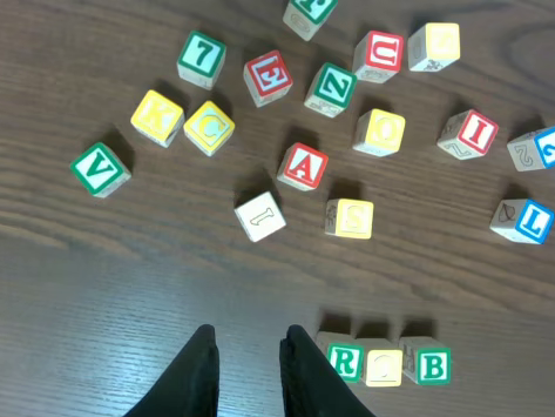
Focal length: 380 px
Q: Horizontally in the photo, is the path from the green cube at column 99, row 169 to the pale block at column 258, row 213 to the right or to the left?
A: right
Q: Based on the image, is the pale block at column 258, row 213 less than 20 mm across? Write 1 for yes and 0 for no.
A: 0
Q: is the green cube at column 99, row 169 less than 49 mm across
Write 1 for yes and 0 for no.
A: 1
